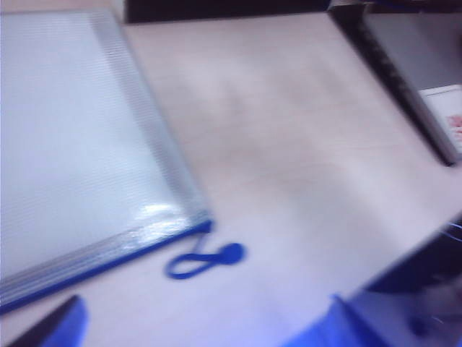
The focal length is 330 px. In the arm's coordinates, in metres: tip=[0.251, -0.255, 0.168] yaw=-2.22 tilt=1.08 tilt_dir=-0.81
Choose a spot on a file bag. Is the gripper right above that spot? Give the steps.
File bag: pixel (73, 144)
Where the gripper would land: (157, 343)
Error right in the image ≈ -0.084 m
Error up in the image ≈ 0.132 m
Image right, in the arm's axes = (cos(yaw), sin(yaw)) = (cos(-2.22), sin(-2.22)) = (-0.605, -0.797)
Image up, in the arm's axes = (-sin(yaw), cos(yaw)) = (0.797, -0.605)
Move = error right × image right + error up × image up = -0.084 × (-0.605, -0.797) + 0.132 × (0.797, -0.605) = (0.156, -0.013) m
New position = tip + move = (0.251, -0.255) + (0.156, -0.013) = (0.407, -0.268) m
Length of the move = √(0.156² + (-0.013)²) = 0.157 m
Lined up (within 0.02 m)? 0.157 ≥ 0.02, so no
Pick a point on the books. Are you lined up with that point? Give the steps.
Books: pixel (426, 80)
Where the gripper would land: (157, 343)
Error right in the image ≈ 0.296 m
Error up in the image ≈ 0.314 m
Image right, in the arm's axes = (cos(yaw), sin(yaw)) = (cos(-2.22), sin(-2.22)) = (-0.605, -0.797)
Image up, in the arm's axes = (-sin(yaw), cos(yaw)) = (0.797, -0.605)
Move = error right × image right + error up × image up = 0.296 × (-0.605, -0.797) + 0.314 × (0.797, -0.605) = (0.071, -0.426) m
New position = tip + move = (0.251, -0.255) + (0.071, -0.426) = (0.322, -0.681) m
Length of the move = √(0.071² + (-0.426)²) = 0.432 m
Lined up (within 0.02 m)? 0.432 ≥ 0.02, so no
